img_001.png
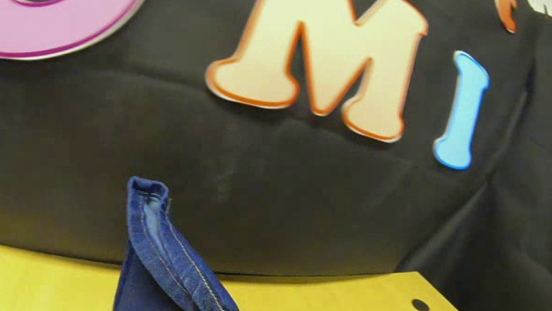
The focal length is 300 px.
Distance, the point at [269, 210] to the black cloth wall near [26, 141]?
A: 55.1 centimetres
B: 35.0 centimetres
B
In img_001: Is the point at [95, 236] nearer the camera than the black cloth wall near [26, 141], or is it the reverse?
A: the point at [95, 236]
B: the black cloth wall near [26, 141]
B
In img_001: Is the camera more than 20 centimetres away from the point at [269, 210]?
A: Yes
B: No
A
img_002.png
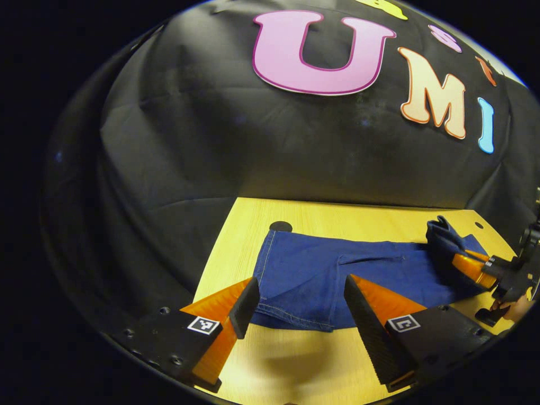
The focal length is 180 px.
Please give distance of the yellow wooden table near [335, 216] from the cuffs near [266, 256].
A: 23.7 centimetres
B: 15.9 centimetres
A
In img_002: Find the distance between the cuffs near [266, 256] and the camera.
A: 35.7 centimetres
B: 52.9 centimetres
A
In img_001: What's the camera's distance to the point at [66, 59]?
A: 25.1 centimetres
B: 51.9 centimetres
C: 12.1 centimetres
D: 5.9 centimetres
A
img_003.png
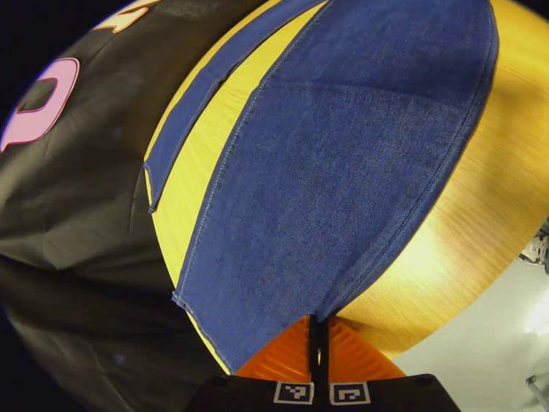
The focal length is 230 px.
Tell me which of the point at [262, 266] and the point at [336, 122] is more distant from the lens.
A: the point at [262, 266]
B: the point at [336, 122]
A
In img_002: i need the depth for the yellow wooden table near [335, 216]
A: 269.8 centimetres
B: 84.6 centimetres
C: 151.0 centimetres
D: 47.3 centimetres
D
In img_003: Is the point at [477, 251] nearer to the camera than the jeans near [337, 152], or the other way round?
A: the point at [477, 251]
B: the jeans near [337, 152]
A
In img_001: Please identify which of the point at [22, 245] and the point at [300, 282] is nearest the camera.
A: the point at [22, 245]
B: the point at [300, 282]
A
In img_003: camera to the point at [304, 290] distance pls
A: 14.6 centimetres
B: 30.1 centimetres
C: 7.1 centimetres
A
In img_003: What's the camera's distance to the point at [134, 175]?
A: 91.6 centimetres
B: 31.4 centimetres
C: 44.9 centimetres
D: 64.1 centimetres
D
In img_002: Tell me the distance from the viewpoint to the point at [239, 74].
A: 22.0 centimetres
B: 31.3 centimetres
B
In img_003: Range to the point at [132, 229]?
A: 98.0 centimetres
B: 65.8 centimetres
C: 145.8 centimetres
B
